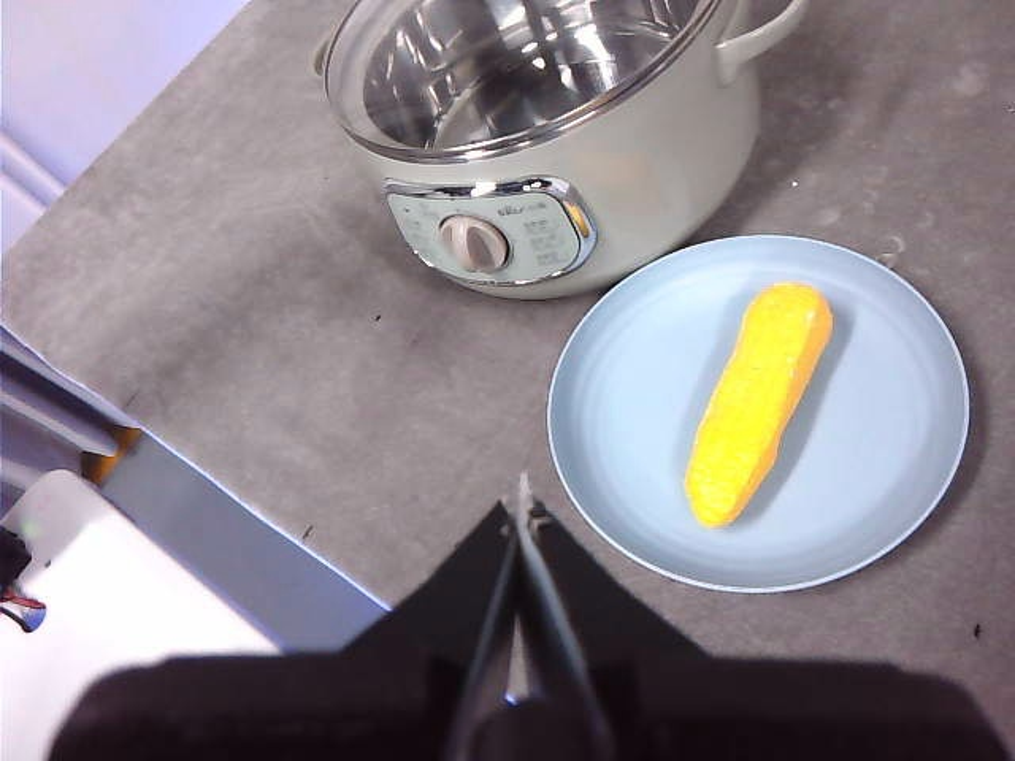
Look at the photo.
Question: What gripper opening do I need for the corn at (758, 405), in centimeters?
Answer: 3.7 centimeters

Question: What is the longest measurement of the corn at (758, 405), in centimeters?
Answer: 13.0 centimeters

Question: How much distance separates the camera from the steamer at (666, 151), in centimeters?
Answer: 36.7 centimeters

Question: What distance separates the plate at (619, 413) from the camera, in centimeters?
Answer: 40.1 centimeters

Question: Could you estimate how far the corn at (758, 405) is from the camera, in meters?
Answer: 0.340 meters

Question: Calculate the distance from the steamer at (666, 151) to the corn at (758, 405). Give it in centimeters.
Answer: 13.8 centimeters

